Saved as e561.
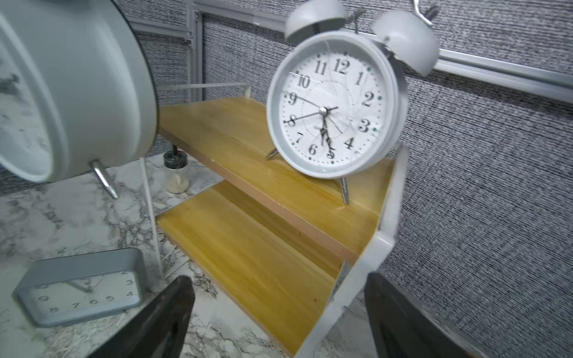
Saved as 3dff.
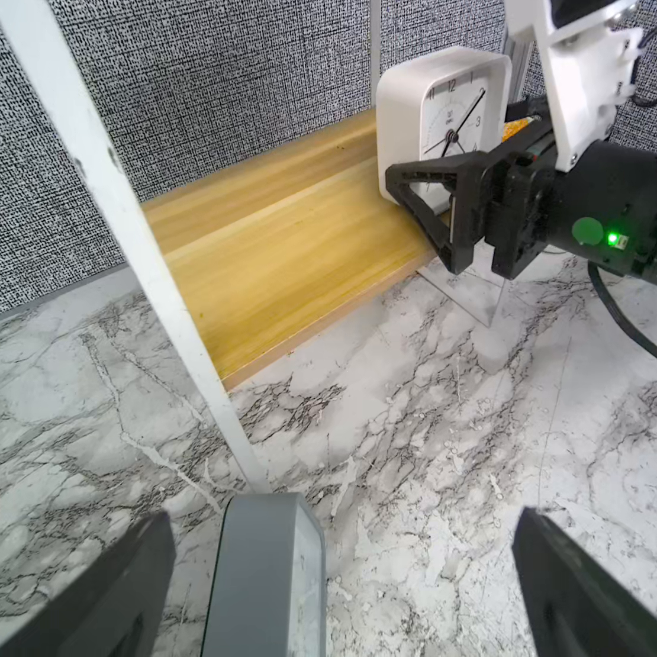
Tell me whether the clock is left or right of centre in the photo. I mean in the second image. right
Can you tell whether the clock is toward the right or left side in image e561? left
